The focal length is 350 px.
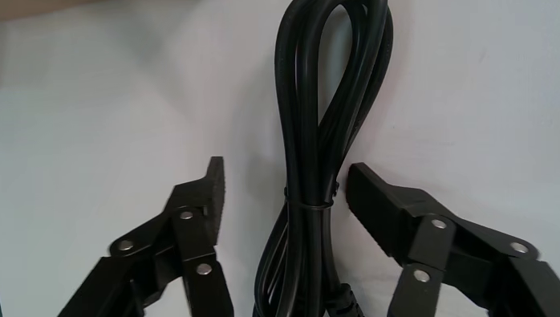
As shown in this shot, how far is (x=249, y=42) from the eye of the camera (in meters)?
0.166

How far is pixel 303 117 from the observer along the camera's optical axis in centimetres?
13.4

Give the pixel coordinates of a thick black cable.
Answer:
[321, 122]

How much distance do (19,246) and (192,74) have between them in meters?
0.226

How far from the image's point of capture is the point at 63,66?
0.215 meters

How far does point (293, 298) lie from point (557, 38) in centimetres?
13.9

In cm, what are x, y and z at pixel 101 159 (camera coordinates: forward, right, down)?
(21.9, -11.5, 0.0)

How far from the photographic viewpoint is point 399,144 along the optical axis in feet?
0.495

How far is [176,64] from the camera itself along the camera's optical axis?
184 millimetres

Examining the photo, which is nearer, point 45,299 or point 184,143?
point 184,143

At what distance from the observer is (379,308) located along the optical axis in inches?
6.72

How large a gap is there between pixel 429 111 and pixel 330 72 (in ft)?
0.144

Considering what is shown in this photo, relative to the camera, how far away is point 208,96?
0.592ft

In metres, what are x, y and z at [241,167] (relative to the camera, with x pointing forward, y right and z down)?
(0.182, -0.020, 0.005)

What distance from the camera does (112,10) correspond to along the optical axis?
19.3 cm

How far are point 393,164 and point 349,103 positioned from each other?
38 mm

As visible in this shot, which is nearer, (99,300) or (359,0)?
(99,300)
